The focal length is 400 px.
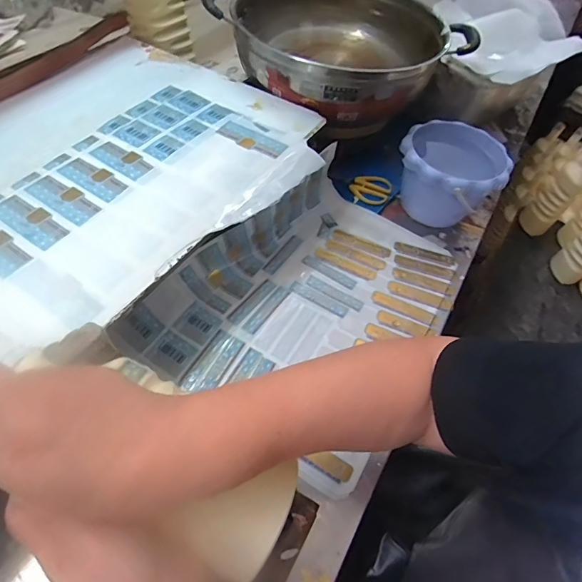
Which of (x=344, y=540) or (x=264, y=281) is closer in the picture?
(x=344, y=540)

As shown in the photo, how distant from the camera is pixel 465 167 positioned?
67.0cm

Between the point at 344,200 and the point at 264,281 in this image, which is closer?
the point at 264,281

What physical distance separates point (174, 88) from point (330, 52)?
0.28 m

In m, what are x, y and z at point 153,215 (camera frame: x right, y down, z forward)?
(-0.147, -0.081, 0.433)

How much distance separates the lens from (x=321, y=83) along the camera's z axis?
1.779ft

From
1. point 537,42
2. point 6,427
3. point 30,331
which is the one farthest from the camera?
point 537,42

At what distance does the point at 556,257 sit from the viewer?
971 millimetres

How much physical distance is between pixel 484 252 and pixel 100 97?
1.19 meters

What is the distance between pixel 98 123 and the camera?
0.53m

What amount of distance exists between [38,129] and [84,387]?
437mm

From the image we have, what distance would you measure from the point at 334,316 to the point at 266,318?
8.9 cm

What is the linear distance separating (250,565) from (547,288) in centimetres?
93.5

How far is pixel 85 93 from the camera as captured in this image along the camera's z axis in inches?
22.34

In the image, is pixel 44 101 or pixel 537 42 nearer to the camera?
pixel 44 101

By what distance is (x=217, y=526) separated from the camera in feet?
0.89

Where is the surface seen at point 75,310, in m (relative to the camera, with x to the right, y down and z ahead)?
(-0.193, 0.018, 0.363)

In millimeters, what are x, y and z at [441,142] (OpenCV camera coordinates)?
(251, -248, 675)

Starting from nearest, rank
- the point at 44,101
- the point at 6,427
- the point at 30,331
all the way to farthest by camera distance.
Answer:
the point at 6,427
the point at 30,331
the point at 44,101

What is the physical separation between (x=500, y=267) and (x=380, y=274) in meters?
0.55

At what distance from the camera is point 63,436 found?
21.2 cm

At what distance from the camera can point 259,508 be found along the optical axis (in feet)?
0.92

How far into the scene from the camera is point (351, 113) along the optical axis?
57.9 cm
